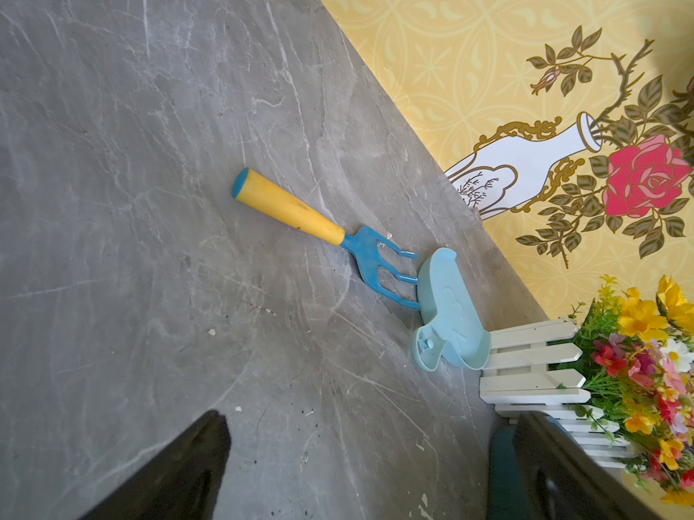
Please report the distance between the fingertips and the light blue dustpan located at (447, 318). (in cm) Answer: The light blue dustpan located at (447, 318) is 31.6 centimeters away.
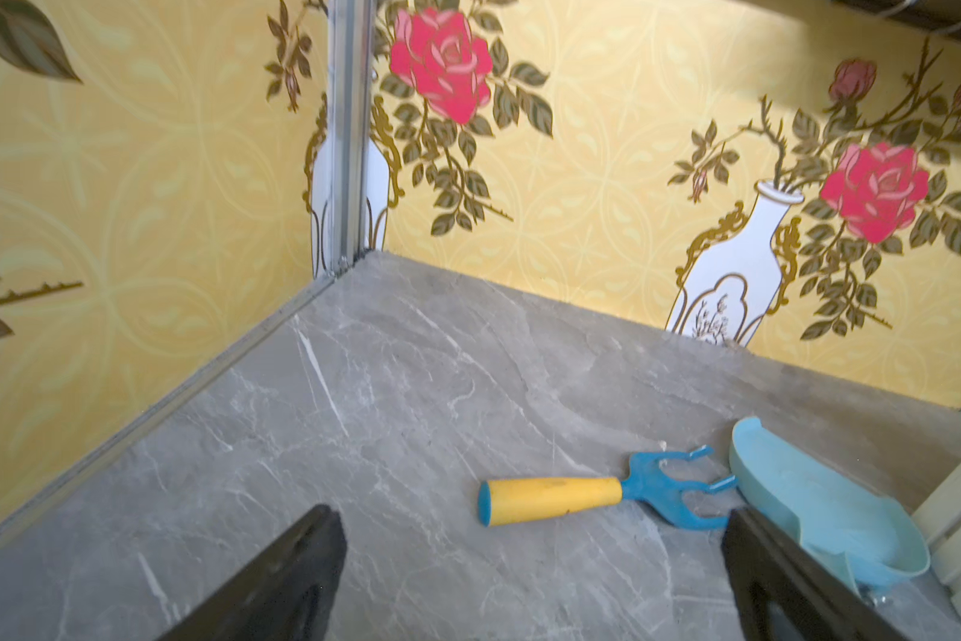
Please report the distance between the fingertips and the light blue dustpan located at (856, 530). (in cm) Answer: The light blue dustpan located at (856, 530) is 37.8 centimeters away.
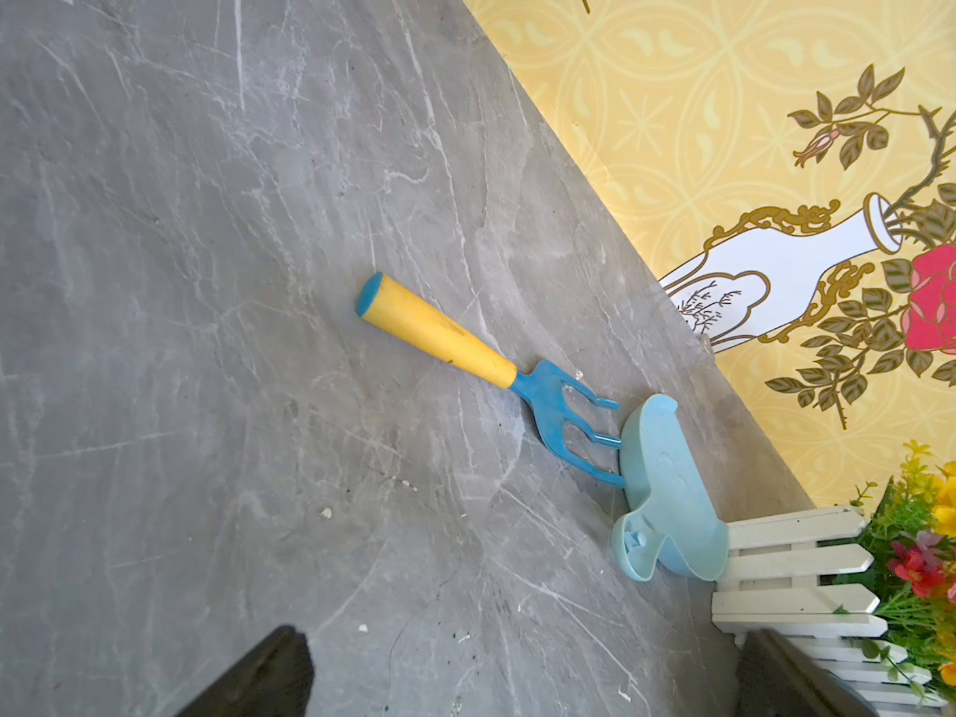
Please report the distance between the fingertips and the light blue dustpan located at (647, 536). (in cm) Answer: The light blue dustpan located at (647, 536) is 23.6 centimeters away.
